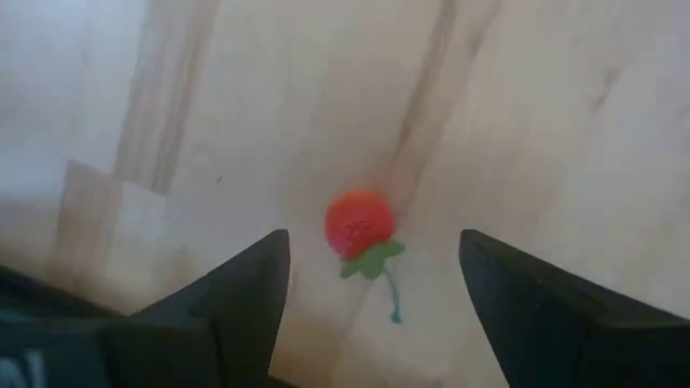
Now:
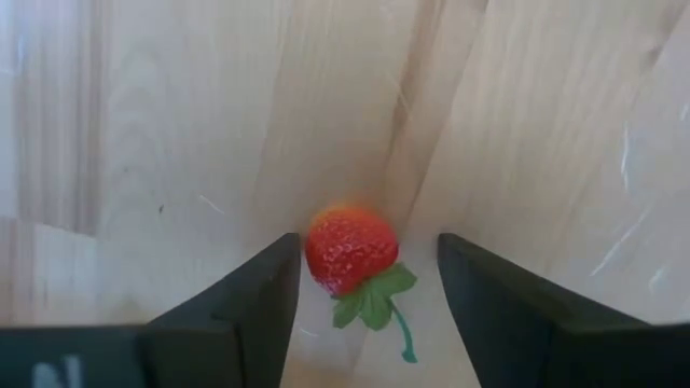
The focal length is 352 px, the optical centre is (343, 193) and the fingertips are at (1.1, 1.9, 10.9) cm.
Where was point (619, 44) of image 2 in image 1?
[575, 90]
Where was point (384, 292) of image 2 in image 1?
[379, 256]
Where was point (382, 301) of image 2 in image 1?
[377, 263]
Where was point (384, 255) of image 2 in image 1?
[384, 229]
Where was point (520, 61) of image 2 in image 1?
[499, 96]
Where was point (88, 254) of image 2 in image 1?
[159, 209]
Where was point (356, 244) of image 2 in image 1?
[363, 217]
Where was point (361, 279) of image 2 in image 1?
[364, 245]
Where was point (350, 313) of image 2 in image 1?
[352, 269]
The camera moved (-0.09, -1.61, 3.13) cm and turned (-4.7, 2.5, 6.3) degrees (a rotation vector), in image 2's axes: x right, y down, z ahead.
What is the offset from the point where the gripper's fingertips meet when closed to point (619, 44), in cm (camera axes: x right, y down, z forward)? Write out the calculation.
Match in image 1: (575, 90)
Lens distortion: small
With the camera's turn undone = (575, 90) rotated by (4.7, -2.5, -6.3) degrees = (546, 37)
Shift in x = 546 - 619 = -73 px
Pixels from centre = 546 - 343 = 203 px
Depth = (focal length * move right - pixels from centre * move ahead) / shift = (352 * (-0.09) - 203 * 3.13) / (-73) = (-31.68 - 635.39) / (-73) = -667.07 / (-73) = 9.1 cm
Right of the camera = (x - centre x) * depth / focal length = (619 - 343) * 9.1 / 352 = 7.1 cm
Down from the camera = (y - centre y) * depth / focal length = (44 - 193) * 9.1 / 352 = -3.9 cm
From the fingertips = (right, down, depth) - fingertips = (7.1, -3.9, 9.1) - (1.1, 1.9, 10.9) = (6.0, -5.8, -1.8) cm
If I closed now, would that point be between the fingertips? no
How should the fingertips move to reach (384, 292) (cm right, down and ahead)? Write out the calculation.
Match in image 1: (379, 256)
Lens distortion: small
With the camera's turn undone = (379, 256) rotated by (4.7, -2.5, -6.3) degrees = (368, 223)
Shift in y = 223 - 292 = -69 px
Pixels from centre = 223 - 193 = 30 px
Depth = (focal length * move down - pixels from centre * move ahead) / shift = (352 * (-1.61) - 30 * 3.13) / (-69) = (-566.72 - 93.9) / (-69) = -660.62 / (-69) = 9.6 cm
Right of the camera = (x - centre x) * depth / focal length = (384 - 343) * 9.6 / 352 = 1.1 cm
Down from the camera = (y - centre y) * depth / focal length = (292 - 193) * 9.6 / 352 = 2.7 cm
From the fingertips = (right, down, depth) - fingertips = (1.1, 2.7, 9.6) - (1.1, 1.9, 10.9) = (0.0, 0.8, -1.3) cm
If I closed now, would that point be between the fingertips? yes
